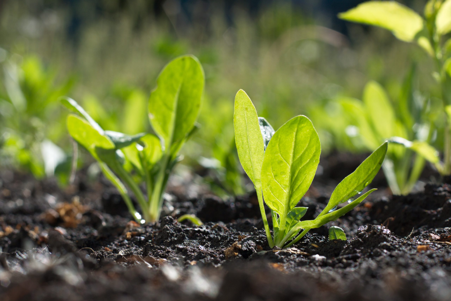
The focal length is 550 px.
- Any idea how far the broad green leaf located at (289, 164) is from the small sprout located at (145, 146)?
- Around 0.099 m.
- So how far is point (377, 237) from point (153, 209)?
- Around 0.134 m.
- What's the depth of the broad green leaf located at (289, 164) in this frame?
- Around 0.238 m.
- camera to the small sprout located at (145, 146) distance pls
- Around 0.305 m.
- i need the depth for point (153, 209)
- Around 0.313 m.
